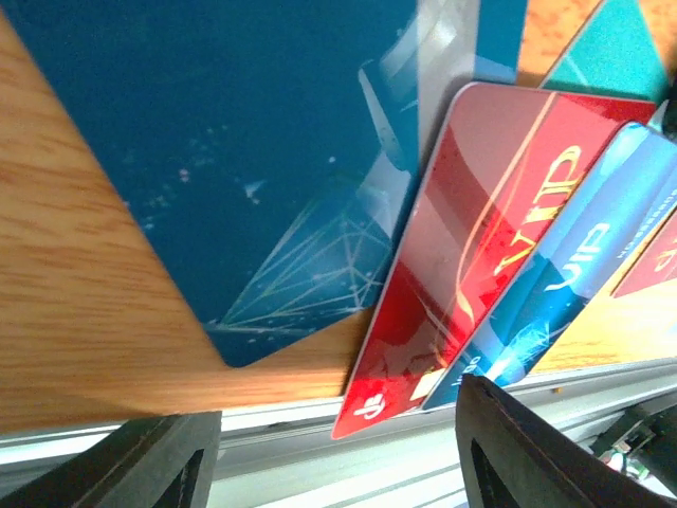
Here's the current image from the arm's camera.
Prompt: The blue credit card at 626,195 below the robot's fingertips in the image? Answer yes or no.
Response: No.

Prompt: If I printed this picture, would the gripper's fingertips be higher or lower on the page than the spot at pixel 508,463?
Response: The gripper's fingertips are higher in the picture.

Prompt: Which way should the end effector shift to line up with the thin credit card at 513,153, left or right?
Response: Right, judging by the image.

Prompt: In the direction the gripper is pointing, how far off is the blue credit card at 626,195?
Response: About 23 mm along the axis.

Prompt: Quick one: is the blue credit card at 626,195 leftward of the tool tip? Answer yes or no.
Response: No.

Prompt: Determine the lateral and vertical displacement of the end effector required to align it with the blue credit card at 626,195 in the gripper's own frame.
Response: It's 68 mm right and 42 mm up in the gripper's frame.

